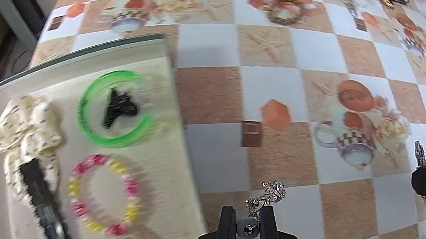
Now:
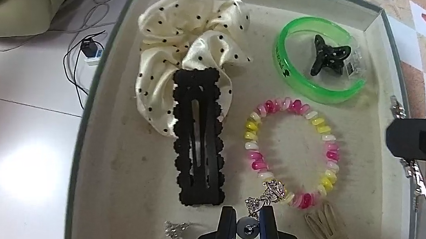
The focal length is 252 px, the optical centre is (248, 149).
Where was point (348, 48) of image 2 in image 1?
[127, 94]
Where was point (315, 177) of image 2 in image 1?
[123, 210]
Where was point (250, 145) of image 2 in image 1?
[73, 200]
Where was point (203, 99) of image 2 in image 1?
[38, 180]
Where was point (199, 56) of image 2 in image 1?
[26, 153]
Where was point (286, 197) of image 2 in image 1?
[101, 231]
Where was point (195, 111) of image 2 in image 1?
[37, 188]
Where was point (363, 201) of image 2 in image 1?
[174, 217]
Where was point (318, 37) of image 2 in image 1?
[112, 90]
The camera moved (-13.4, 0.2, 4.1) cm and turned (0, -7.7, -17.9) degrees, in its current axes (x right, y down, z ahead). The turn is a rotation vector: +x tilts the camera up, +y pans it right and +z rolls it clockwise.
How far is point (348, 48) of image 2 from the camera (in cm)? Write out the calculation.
Match in image 1: (127, 94)
Lens distortion: too large to triangulate
Depth ≈ 16.9 cm
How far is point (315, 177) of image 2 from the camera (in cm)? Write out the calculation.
Match in image 1: (123, 210)
Lens distortion: too large to triangulate
Depth ≈ 16.4 cm
